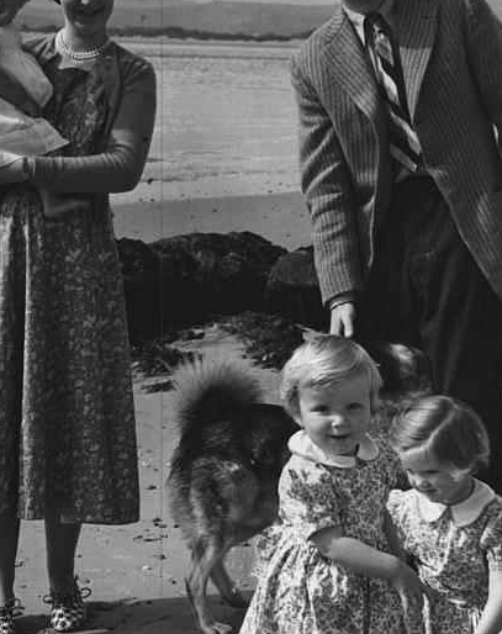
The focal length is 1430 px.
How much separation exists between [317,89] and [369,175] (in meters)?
0.21

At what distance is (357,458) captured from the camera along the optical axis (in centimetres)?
267

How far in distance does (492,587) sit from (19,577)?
130cm

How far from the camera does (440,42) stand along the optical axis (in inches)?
114

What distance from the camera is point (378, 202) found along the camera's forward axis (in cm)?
298

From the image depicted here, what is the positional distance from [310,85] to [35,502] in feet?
3.81

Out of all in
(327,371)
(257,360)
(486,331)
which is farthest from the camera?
(257,360)

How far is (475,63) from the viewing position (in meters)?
2.93

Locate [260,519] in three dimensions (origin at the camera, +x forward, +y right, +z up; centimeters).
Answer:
(332, 2, -47)

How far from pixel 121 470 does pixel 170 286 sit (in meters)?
0.54

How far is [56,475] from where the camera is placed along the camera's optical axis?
3401 millimetres

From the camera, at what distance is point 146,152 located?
3.21 meters

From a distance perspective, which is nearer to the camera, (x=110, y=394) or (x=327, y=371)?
(x=327, y=371)

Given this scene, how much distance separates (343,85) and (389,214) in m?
0.29

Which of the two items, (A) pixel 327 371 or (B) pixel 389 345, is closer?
(A) pixel 327 371

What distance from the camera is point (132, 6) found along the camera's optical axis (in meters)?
3.36

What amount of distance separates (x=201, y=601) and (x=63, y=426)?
53cm

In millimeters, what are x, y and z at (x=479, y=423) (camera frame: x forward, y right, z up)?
(2795, 443, -207)

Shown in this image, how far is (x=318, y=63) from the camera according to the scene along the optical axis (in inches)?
117

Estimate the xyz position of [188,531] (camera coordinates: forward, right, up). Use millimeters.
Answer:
(3397, -149, -508)

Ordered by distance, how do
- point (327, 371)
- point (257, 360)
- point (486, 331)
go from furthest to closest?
point (257, 360) > point (486, 331) > point (327, 371)

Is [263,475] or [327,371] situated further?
[263,475]

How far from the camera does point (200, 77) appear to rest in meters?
3.72
